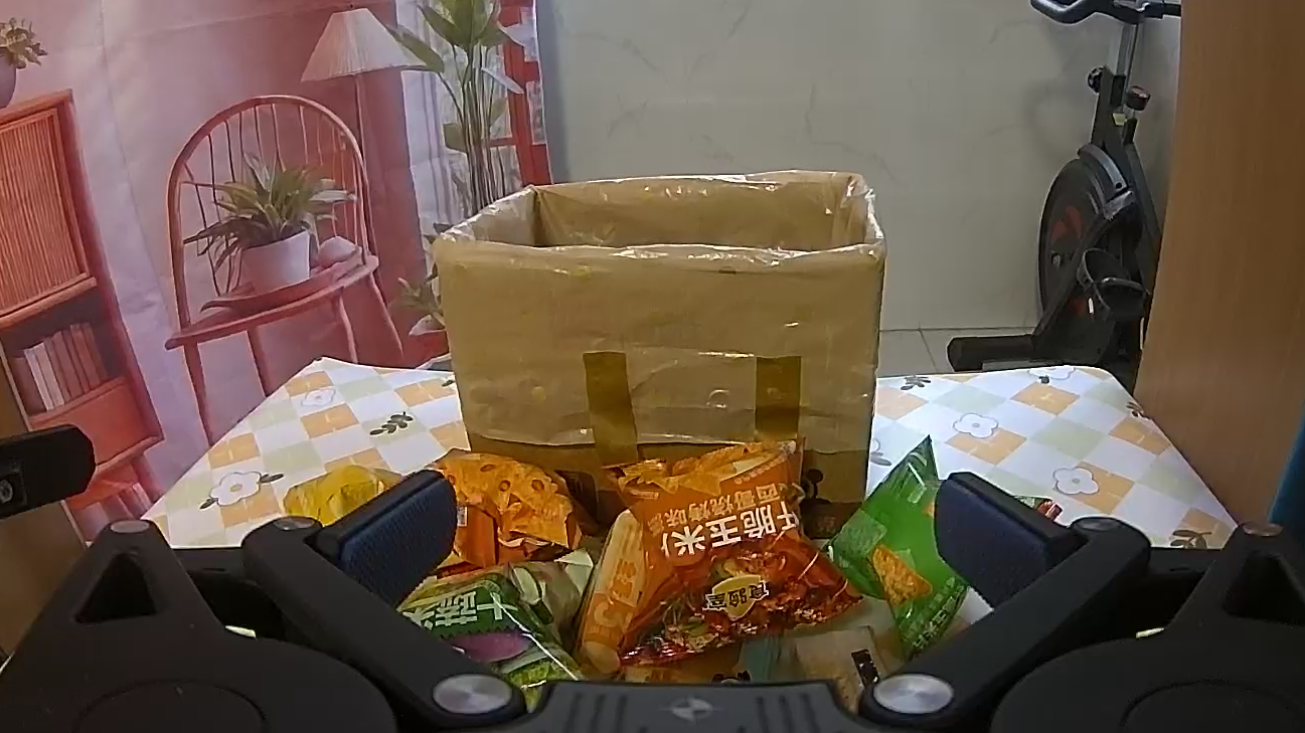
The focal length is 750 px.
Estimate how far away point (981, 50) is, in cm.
169.7
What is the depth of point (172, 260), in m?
1.001
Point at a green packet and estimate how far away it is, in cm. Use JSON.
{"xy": [900, 553], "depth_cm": 41.4}
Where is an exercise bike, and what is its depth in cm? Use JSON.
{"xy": [1096, 189], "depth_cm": 140.9}
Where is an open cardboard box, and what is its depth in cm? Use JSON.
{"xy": [668, 330], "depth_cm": 47.6}
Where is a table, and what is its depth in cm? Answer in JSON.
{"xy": [1050, 432], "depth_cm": 63.5}
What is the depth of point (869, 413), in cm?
48.2
